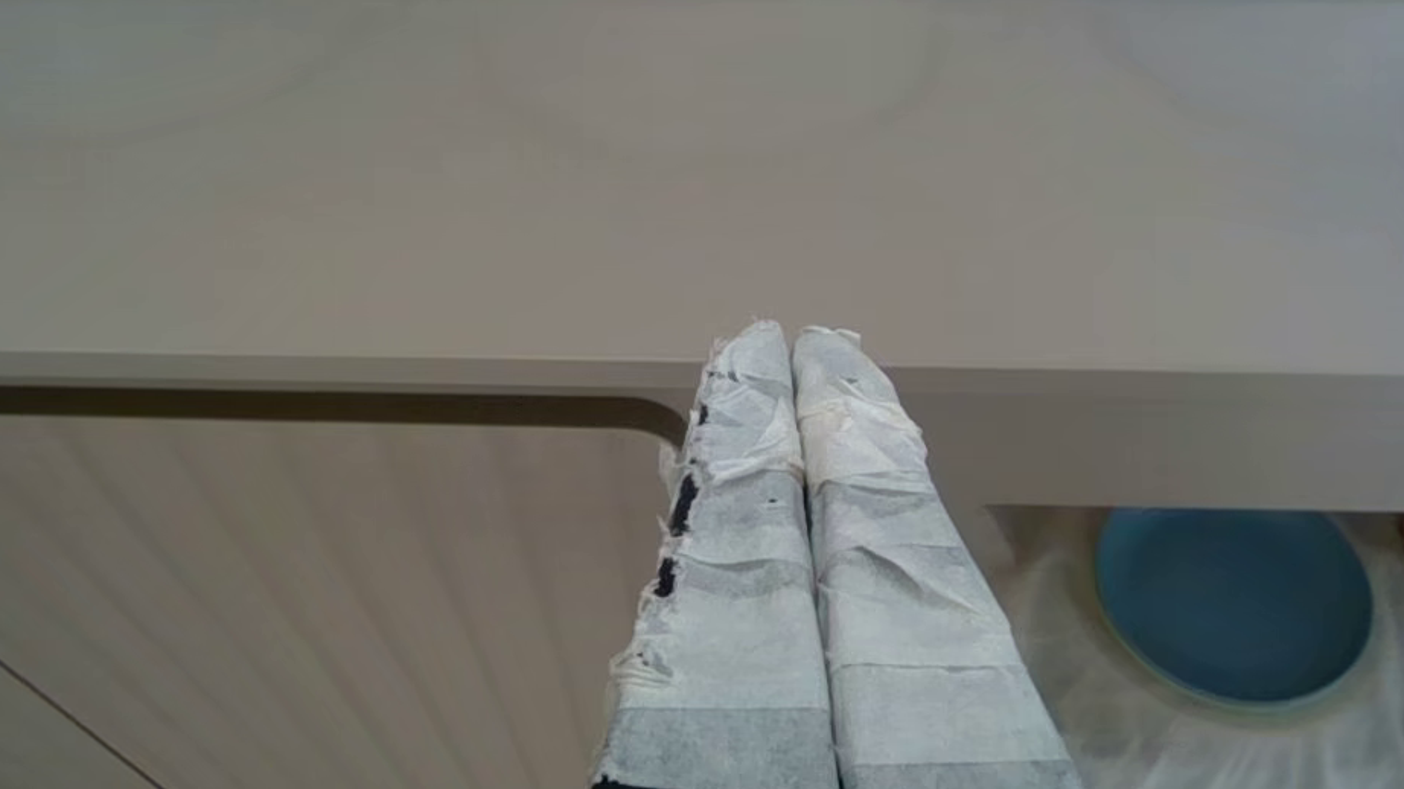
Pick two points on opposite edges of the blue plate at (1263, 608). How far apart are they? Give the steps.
True span ≈ 18.4 cm
Edge pixels: (1098, 604), (1374, 612)
Span in the image = √((1374 − 1098)² + (612 − 604)²) = 276 px
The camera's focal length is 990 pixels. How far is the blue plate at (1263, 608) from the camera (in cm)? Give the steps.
Depth = focal length × true span / span in the image = 990 × 18.4 / 276 = 66.0 cm
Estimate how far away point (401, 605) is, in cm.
47.1
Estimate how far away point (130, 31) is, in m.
0.48
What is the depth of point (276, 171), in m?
0.41
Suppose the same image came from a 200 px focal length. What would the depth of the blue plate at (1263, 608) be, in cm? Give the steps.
Depth = focal length × true span / span in the image = 200 × 18.4 / 276 = 13.3 cm
